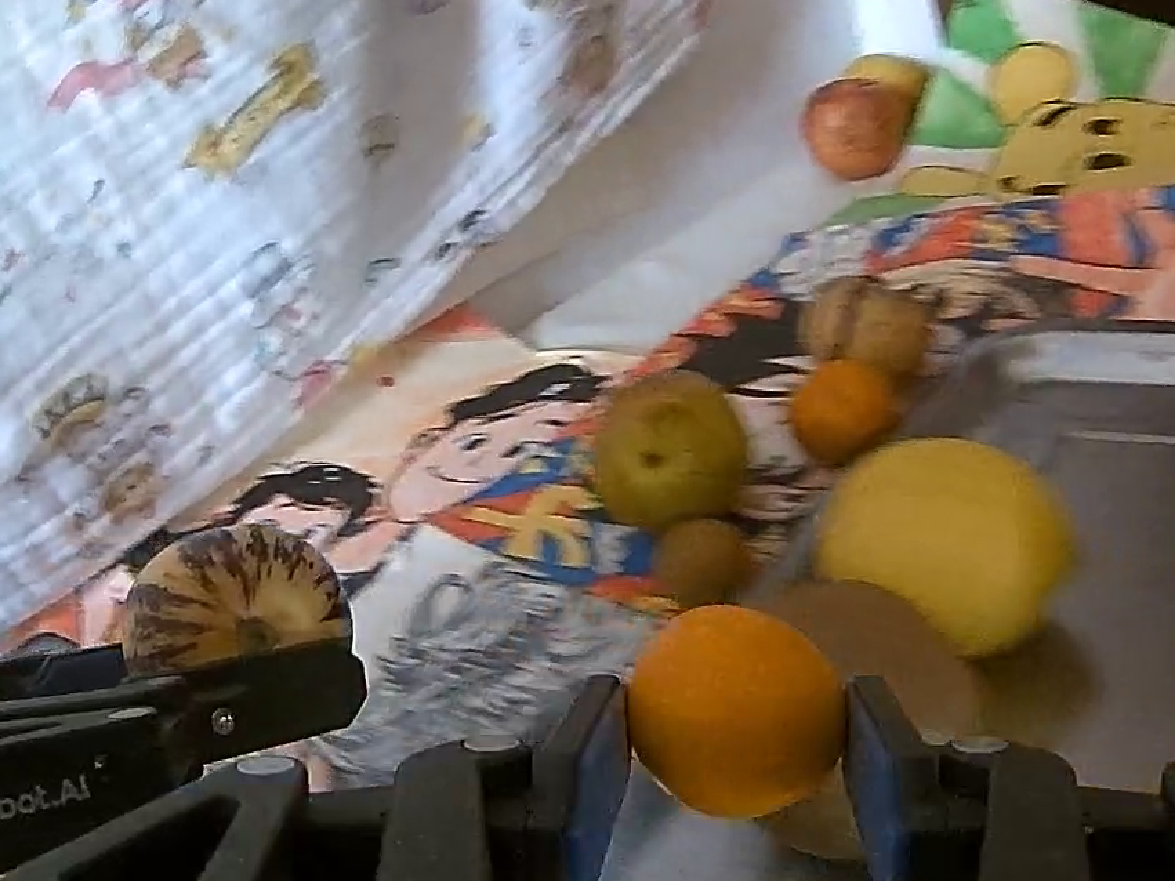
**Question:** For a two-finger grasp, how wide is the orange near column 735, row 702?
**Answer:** About 1.2 in.

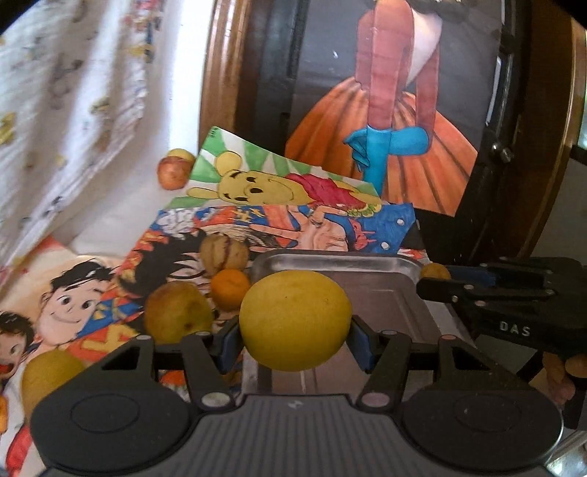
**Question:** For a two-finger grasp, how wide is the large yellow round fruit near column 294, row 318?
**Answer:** About 2.1 in.

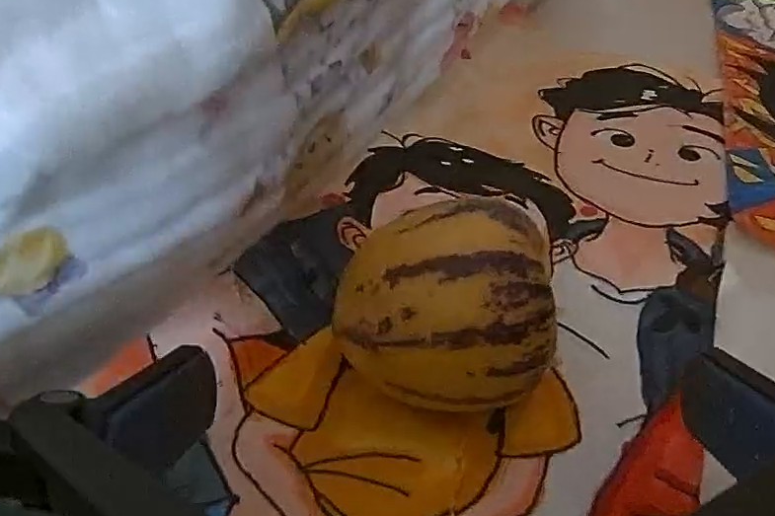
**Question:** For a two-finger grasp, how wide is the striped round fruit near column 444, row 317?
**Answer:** About 1.9 in.

